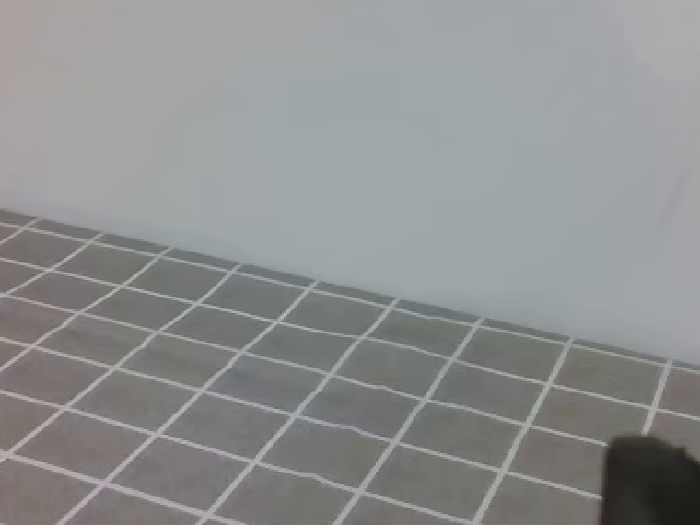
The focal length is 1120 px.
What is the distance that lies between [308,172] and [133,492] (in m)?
0.23

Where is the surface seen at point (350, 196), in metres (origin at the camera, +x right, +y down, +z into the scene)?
(0.000, -0.036, 0.608)

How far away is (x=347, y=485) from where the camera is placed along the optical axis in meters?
0.46

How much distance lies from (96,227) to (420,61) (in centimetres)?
25.0

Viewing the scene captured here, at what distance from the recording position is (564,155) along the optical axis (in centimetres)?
54.6

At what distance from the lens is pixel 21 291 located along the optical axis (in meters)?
0.61

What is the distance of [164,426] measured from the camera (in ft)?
1.62

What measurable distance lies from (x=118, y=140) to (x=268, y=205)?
0.10 meters

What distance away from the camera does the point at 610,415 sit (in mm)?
515

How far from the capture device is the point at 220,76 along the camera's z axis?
61.1 centimetres

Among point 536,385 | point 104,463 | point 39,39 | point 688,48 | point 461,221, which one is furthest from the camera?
point 39,39

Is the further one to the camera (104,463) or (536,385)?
(536,385)

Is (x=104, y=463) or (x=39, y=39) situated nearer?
(x=104, y=463)

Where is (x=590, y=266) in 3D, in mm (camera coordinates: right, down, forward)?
(120, 2, 565)

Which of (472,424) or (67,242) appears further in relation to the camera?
(67,242)

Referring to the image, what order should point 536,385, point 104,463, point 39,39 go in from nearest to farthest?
point 104,463, point 536,385, point 39,39

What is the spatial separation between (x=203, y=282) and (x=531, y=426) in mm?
218

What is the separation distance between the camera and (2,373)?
53.1cm

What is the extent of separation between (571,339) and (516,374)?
0.05m

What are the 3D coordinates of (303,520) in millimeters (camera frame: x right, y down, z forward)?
(-18, 101, 435)

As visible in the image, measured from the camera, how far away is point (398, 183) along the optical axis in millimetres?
592

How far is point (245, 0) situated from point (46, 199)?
0.21 meters

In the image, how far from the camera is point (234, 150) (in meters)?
0.63
